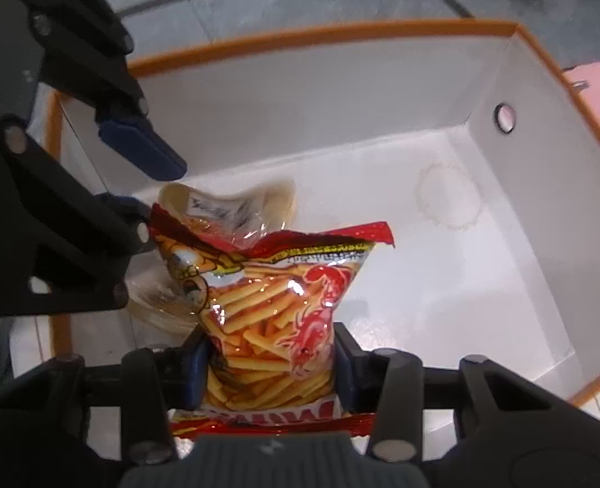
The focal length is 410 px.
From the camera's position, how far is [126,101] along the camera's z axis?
14.3 cm

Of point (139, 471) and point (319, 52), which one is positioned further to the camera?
point (319, 52)

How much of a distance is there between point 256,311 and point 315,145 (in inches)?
7.60

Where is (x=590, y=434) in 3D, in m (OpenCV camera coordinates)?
(0.051, 0.033, 0.054)

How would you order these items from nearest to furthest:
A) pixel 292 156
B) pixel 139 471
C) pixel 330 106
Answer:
1. pixel 139 471
2. pixel 330 106
3. pixel 292 156

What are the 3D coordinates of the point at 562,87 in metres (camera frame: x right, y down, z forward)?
(0.161, -0.093, 0.203)

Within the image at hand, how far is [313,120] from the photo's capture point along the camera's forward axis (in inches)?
10.20

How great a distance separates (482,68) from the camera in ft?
0.819

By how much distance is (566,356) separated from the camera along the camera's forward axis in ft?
0.804

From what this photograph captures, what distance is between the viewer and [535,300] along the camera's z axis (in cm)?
26.2

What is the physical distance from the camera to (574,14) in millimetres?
1152

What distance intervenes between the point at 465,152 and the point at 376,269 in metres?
0.128

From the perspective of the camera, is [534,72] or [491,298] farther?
[491,298]

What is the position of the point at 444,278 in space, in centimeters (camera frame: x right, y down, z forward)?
(9.8, 2.4, 26.8)

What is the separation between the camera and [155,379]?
0.261ft

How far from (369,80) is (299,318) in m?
0.174

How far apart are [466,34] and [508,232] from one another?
0.475 feet

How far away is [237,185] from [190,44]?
767mm

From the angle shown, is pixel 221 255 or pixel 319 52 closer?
pixel 221 255

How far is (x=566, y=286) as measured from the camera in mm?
239

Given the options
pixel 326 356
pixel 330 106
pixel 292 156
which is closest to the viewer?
pixel 326 356

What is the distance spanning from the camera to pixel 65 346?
0.444ft

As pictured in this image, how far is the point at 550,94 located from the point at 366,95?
121 mm
